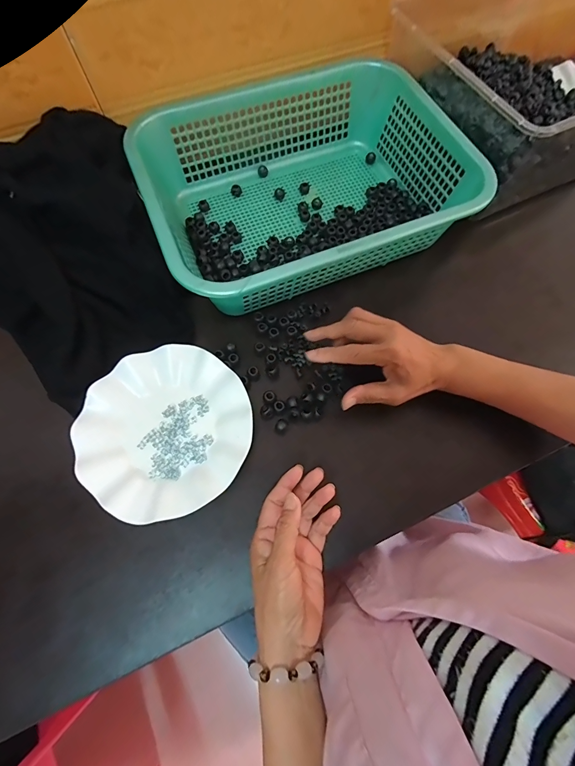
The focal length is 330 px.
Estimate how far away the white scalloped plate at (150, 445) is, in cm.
36.6
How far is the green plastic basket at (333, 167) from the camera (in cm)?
43.5
